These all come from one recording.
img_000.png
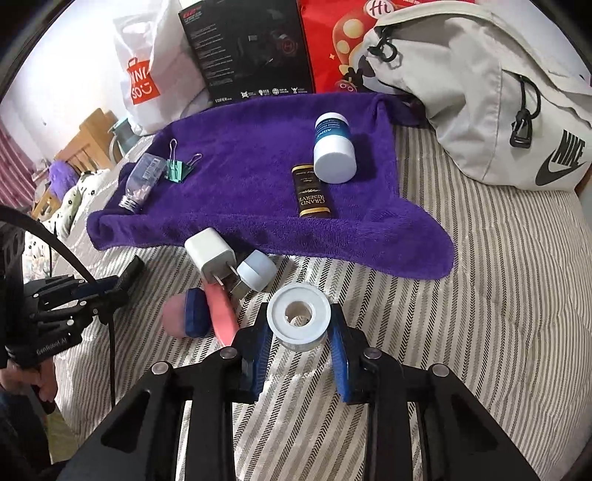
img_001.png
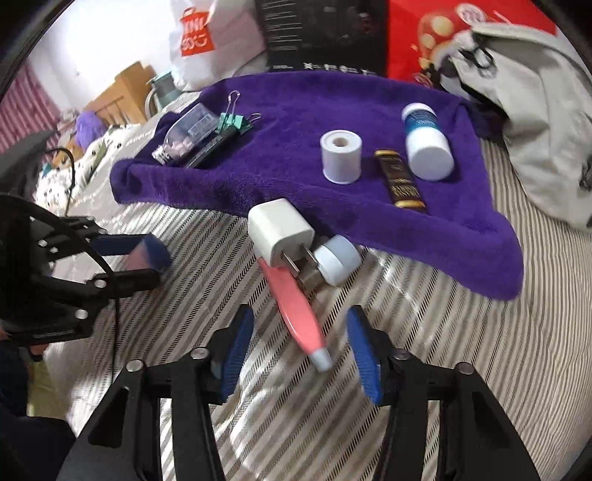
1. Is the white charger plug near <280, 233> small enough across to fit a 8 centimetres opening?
yes
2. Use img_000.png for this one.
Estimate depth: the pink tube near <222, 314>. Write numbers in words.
fourteen centimetres
